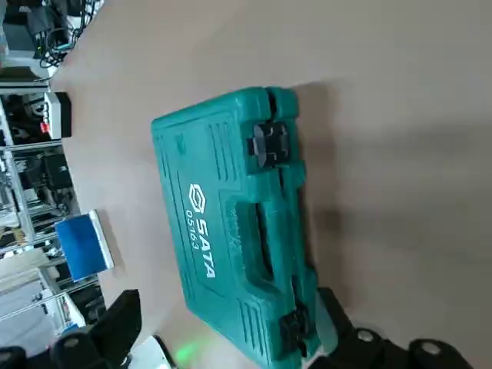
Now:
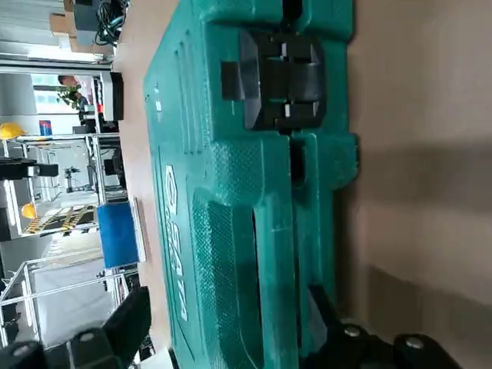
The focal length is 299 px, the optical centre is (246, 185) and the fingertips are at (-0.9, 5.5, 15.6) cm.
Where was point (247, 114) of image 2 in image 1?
[260, 161]
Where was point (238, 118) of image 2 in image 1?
[255, 162]
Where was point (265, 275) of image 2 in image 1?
[273, 233]
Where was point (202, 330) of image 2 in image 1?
[234, 272]
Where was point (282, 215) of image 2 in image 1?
[278, 205]
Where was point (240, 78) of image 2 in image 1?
[255, 145]
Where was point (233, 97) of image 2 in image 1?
[252, 153]
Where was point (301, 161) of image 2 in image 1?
[282, 177]
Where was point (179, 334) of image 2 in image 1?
[202, 292]
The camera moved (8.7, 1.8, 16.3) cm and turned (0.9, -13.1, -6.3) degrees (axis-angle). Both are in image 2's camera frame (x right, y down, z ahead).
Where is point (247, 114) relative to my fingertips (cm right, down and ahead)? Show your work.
Match in image 1: (260, 161)
Lens distortion: small
With the camera's turn undone = (260, 161) rotated by (-0.9, 13.1, 6.3) degrees = (333, 171)
Disparity in x = 333 - 247 = 86 px
Pixels from centre = 333 - 246 = 87 px
Depth = (focal length * move right - pixels from centre * move ahead) / disparity = (299 * 8.7 - 87 * 16.3) / 86 = (2601.3 - 1418.1) / 86 = 1183.2 / 86 = 13.8 cm
Right of the camera = (x - centre x) * depth / focal length = (247 - 246) * 13.8 / 299 = 0.0 cm
Down from the camera = (y - centre y) * depth / focal length = (114 - 185) * 13.8 / 299 = -3.3 cm
Offset = (right, down, depth) - fingertips = (0.0, -3.3, 13.8) - (-0.9, 5.5, 15.6) = (0.9, -8.8, -1.8) cm
Would closing now pinch that exact spot? no
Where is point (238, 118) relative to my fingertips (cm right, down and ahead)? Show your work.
Match in image 1: (255, 162)
Lens distortion: small
With the camera's turn undone = (255, 162) rotated by (-0.9, 13.1, 6.3) degrees = (327, 171)
Disparity in x = 327 - 238 = 89 px
Pixels from centre = 327 - 246 = 81 px
Depth = (focal length * move right - pixels from centre * move ahead) / disparity = (299 * 8.7 - 81 * 16.3) / 89 = (2601.3 - 1320.3) / 89 = 1281 / 89 = 14.4 cm
Right of the camera = (x - centre x) * depth / focal length = (238 - 246) * 14.4 / 299 = -0.4 cm
Down from the camera = (y - centre y) * depth / focal length = (118 - 185) * 14.4 / 299 = -3.2 cm
Offset = (right, down, depth) - fingertips = (-0.4, -3.2, 14.4) - (-0.9, 5.5, 15.6) = (0.5, -8.7, -1.2) cm
Would closing now pinch that exact spot? no
